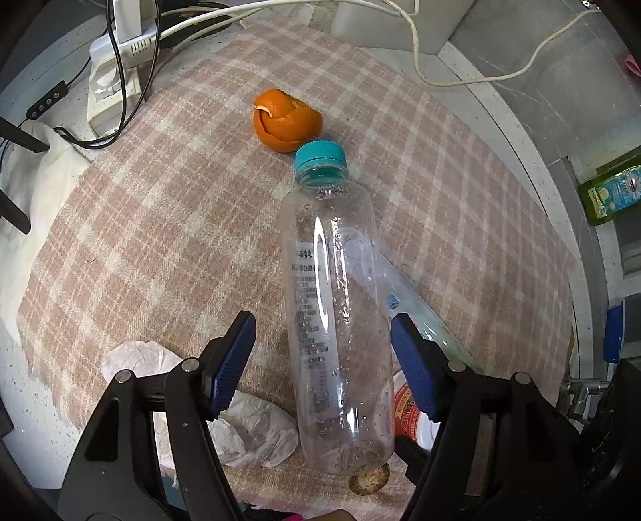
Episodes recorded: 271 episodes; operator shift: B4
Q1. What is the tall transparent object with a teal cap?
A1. An empty plastic bottle

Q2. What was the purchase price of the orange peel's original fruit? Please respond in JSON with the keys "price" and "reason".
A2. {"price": null, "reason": "The purchase price cannot be determined from the photo."}

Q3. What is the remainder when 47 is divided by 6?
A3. The remainder when 47 is divided by 6 is 5.

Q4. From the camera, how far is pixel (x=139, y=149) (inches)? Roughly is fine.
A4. That's 5 in.

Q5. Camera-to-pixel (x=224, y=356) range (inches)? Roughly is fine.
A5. It's roughly 3 in from the lens.

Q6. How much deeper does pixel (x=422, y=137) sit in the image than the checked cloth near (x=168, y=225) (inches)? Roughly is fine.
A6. 3 in, approximately.

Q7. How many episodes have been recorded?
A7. 271 episodes

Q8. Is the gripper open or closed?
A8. Open

